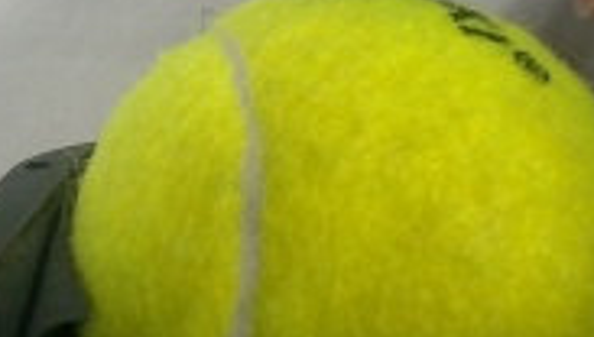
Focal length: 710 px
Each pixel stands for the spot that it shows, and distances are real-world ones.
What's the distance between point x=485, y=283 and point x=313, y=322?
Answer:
Straight-line distance, point x=485, y=283 to point x=313, y=322: 1.5 cm.
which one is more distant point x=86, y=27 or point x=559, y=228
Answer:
Of point x=86, y=27 and point x=559, y=228, the more remote from the camera is point x=86, y=27.
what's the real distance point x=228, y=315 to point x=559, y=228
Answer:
The estimated distance from point x=559, y=228 to point x=228, y=315 is 3.1 cm.
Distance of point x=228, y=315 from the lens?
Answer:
The camera's distance to point x=228, y=315 comes out to 6.4 cm.
